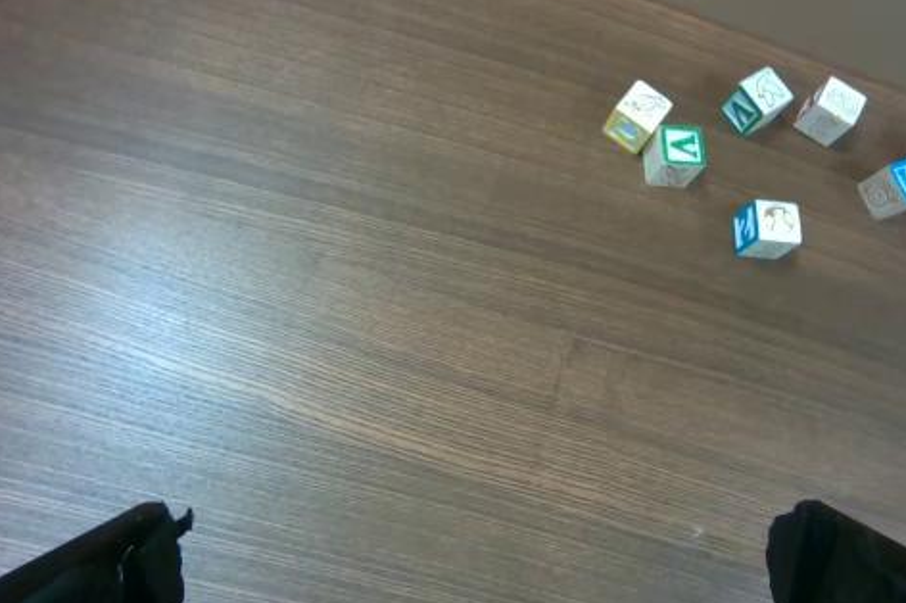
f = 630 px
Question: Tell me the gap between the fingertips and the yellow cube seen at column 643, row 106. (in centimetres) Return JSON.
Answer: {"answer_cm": 38.8}

